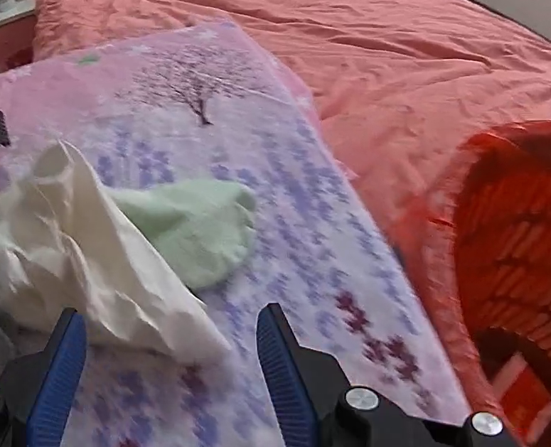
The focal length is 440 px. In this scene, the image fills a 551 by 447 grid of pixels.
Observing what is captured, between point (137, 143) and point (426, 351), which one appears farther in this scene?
point (137, 143)

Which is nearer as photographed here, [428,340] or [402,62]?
[428,340]

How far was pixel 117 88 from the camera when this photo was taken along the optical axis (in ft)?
0.99

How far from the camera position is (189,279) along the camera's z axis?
16.8cm

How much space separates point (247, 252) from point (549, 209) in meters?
0.26

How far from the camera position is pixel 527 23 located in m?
2.15

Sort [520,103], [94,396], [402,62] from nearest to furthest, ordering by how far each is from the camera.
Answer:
[94,396], [520,103], [402,62]

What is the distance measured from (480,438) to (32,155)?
10.80 inches

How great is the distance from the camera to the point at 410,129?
26.54 inches

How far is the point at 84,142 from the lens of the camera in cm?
25.3

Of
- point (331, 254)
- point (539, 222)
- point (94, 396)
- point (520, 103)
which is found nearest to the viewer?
point (94, 396)

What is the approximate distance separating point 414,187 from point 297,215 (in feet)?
1.42

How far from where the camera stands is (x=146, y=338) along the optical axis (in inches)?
5.21

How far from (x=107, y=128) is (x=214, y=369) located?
181 millimetres

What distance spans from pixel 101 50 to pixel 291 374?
0.37 metres

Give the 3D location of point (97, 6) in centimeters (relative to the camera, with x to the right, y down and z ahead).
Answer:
(-57.5, -75.0, 127.0)

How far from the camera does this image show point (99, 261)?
135 millimetres

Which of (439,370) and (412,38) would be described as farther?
(412,38)

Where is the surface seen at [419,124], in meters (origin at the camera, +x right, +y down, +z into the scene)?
(0.244, -0.158, 0.684)

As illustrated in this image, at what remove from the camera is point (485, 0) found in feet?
7.75

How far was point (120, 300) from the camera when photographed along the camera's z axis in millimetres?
132

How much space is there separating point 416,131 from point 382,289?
55.7cm

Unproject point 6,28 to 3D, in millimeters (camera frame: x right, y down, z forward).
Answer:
(-1096, -838, 1458)
